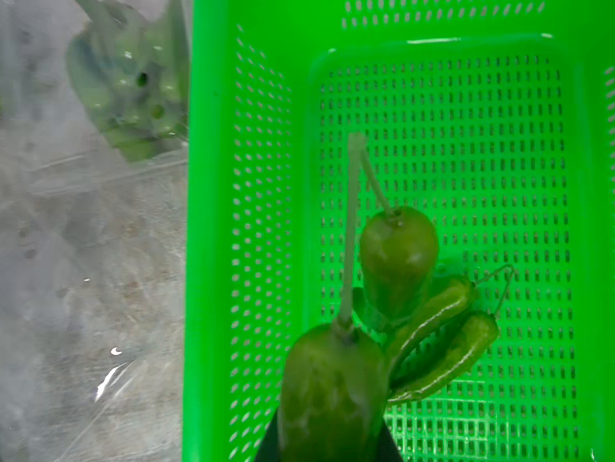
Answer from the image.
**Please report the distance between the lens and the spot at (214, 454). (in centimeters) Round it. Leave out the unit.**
17

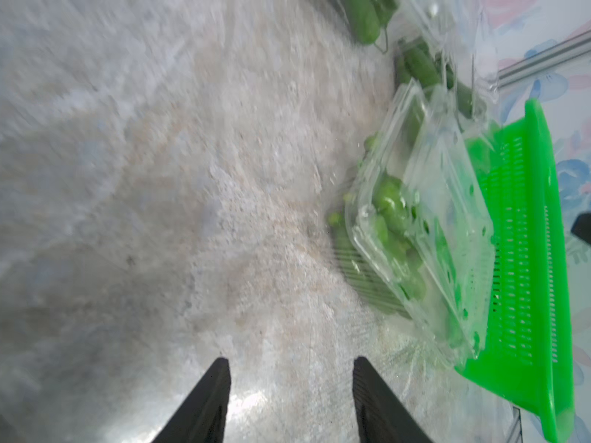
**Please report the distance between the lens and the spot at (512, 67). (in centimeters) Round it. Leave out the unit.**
59

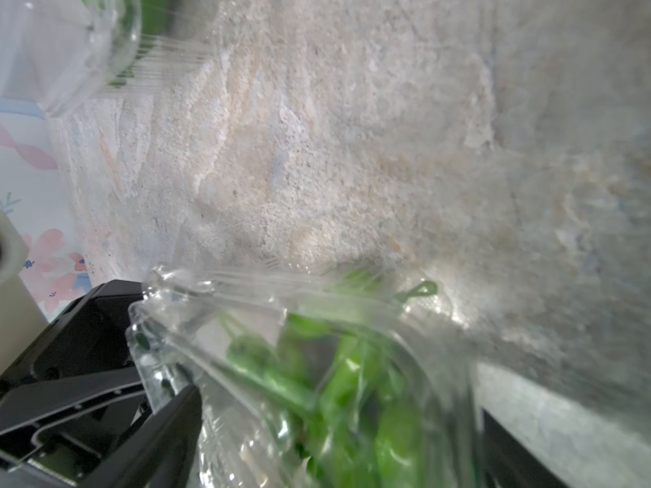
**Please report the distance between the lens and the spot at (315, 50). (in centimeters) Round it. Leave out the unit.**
11

